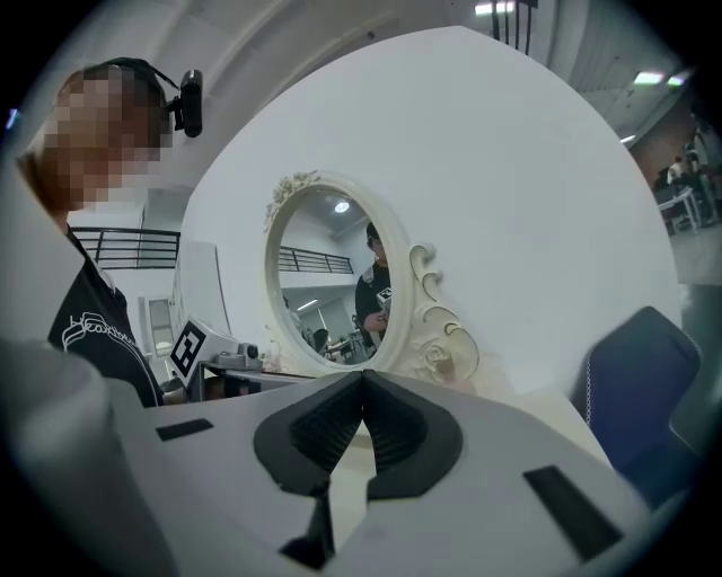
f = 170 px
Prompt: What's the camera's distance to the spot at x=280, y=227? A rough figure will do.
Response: 59 centimetres

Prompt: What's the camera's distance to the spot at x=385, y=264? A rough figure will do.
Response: 41 centimetres

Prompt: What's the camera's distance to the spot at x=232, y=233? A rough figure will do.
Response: 81 centimetres

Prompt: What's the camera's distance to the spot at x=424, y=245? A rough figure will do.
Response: 33 centimetres

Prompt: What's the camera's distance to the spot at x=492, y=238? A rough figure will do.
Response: 29 centimetres

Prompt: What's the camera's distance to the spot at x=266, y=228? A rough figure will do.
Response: 57 centimetres

